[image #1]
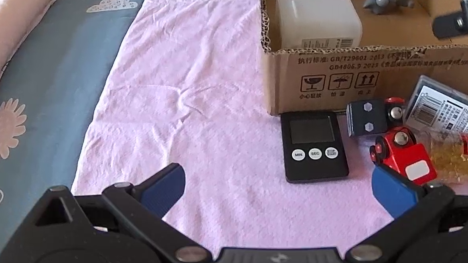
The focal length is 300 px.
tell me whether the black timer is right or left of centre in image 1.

right

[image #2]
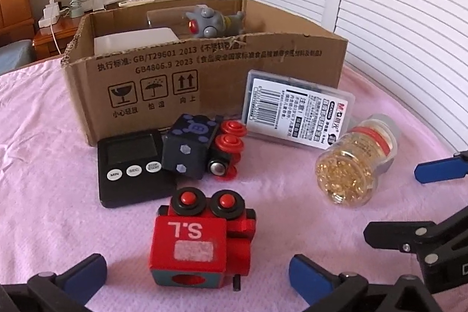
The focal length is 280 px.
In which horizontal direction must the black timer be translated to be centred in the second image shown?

right

